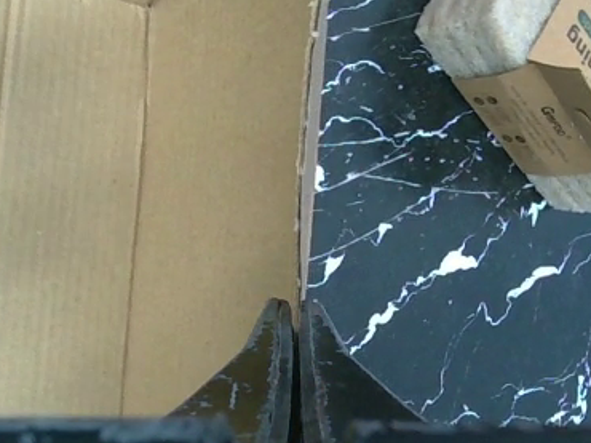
Along the viewing axis, the point at (443,354) lies beyond the point at (202,328) by 127 mm.
The point at (374,23) sits 299 mm from the camera.
Seen from the camera, the point at (98,311) lies at a depth of 225 mm.
The point at (374,23) and the point at (192,168) are 139 mm apart.
The point at (396,131) is at a depth of 306 mm.
Measured from the camera, the point at (192,168) is 208 mm away.
